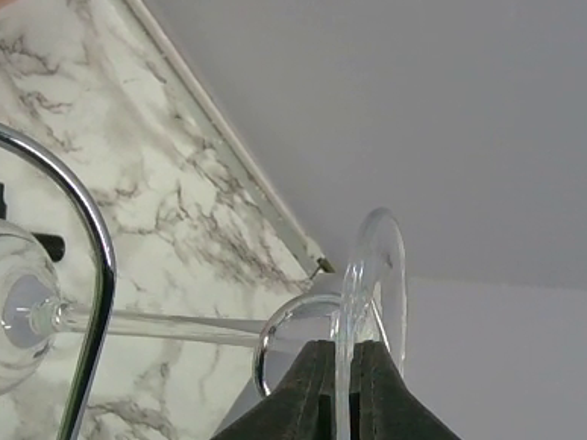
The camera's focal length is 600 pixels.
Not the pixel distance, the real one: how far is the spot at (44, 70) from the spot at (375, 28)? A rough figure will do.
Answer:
24 centimetres
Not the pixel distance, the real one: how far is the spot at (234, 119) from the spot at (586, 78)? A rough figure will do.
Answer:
32 centimetres
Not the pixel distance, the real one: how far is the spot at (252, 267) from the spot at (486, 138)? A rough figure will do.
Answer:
27 centimetres
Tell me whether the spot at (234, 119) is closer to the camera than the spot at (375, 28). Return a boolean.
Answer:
False
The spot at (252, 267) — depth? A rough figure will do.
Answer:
60 centimetres
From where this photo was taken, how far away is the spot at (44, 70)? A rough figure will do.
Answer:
47 centimetres
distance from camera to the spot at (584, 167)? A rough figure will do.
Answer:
40 centimetres
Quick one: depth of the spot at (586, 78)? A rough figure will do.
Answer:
35 centimetres
